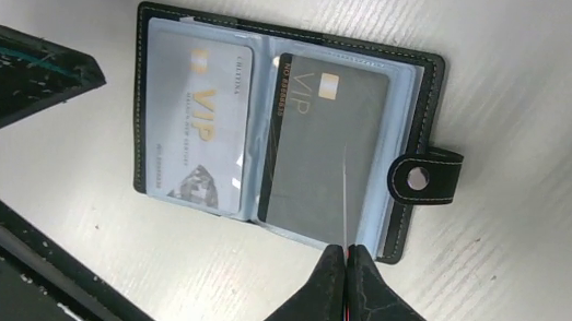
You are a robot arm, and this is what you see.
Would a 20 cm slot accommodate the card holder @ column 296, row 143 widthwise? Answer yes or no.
yes

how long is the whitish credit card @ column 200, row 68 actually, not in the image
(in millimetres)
I'd guess 86 mm.

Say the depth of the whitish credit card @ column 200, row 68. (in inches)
Maybe 9.1 in.

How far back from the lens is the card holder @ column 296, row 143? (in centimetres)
Close to 22.8 cm.

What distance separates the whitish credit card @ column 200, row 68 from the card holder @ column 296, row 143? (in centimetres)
I get 6.1 cm.

